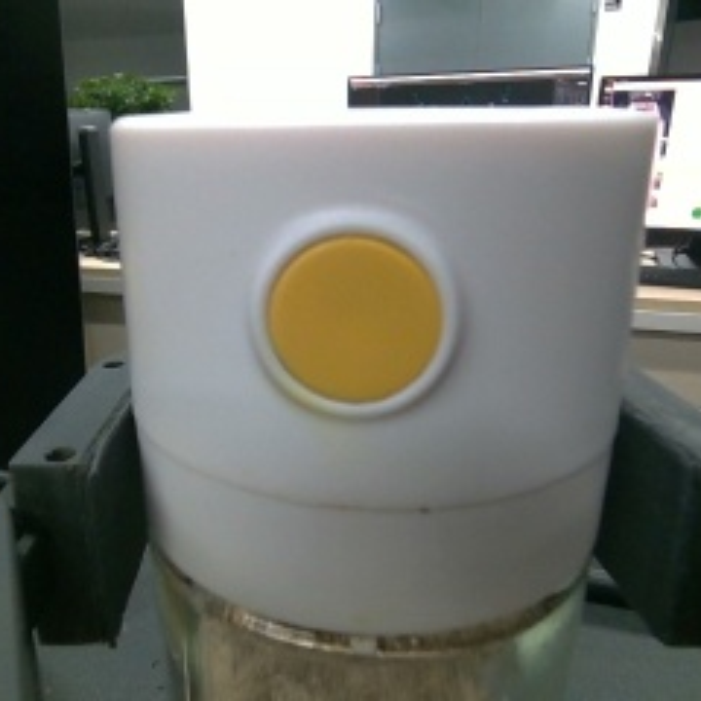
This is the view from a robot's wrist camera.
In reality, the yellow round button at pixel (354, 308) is 1.6 cm wide.
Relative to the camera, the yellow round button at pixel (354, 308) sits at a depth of 5.9 cm.
